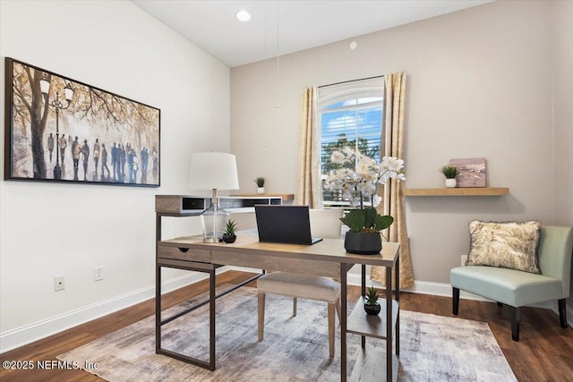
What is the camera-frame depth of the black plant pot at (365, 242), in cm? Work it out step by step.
Edges: (343, 242), (382, 244)
Real size parallel to the image plane ≈ 19.5 cm
Size in pixels = √((382 − 343)² + (244 − 242)²) = 39 px
Focal length ≈ 300 px
Depth = focal length × real size / size in pixels = 300 × 19.5 / 39 = 150.0 cm
